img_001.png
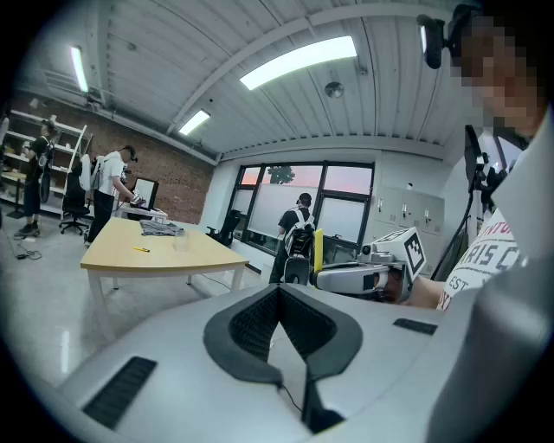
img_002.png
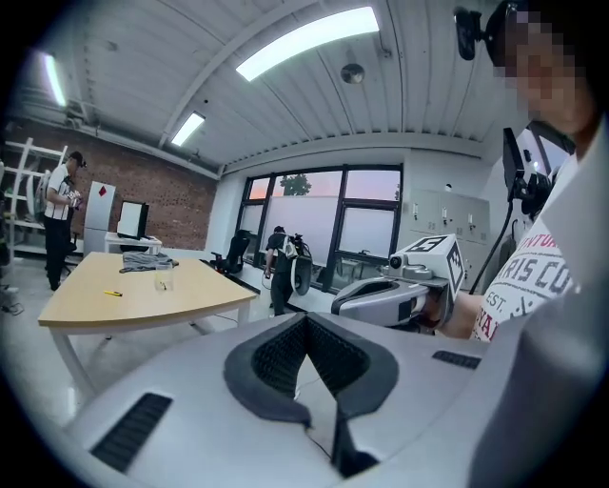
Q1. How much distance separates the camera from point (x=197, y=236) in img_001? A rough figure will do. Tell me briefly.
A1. Point (x=197, y=236) in img_001 sits 4 feet from the camera.

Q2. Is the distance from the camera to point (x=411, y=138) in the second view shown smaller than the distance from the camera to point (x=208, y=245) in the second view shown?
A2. yes

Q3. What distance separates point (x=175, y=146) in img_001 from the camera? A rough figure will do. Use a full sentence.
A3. Along the camera's viewing axis, point (x=175, y=146) in img_001 is 10 feet out.

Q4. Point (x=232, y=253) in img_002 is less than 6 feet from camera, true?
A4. no

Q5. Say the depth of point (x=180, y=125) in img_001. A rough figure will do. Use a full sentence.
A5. Point (x=180, y=125) in img_001 lies at roughly 8 feet from the camera.

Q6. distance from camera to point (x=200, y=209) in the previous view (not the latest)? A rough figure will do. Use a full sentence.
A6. Relative to the camera, point (x=200, y=209) in the previous view (not the latest) sits at a depth of 14 feet.

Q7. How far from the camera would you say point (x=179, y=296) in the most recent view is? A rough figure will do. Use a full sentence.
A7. Measured from the camera, point (x=179, y=296) in the most recent view is 2 feet away.

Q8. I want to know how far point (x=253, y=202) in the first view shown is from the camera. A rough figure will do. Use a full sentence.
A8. The distance from the camera to point (x=253, y=202) in the first view shown is 11 feet.

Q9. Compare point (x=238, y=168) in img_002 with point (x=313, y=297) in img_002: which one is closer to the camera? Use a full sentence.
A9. Of point (x=238, y=168) in img_002 and point (x=313, y=297) in img_002, nearest the camera position is point (x=313, y=297) in img_002.

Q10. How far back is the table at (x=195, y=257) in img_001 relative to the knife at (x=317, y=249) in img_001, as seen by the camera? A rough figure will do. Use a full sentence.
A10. The difference in camera distance, the table at (x=195, y=257) in img_001 minus the knife at (x=317, y=249) in img_001, is 2 feet.

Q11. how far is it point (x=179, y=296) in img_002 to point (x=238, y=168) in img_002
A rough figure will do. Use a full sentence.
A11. Taking depth into account, point (x=179, y=296) in img_002 and point (x=238, y=168) in img_002 are 12 feet apart.

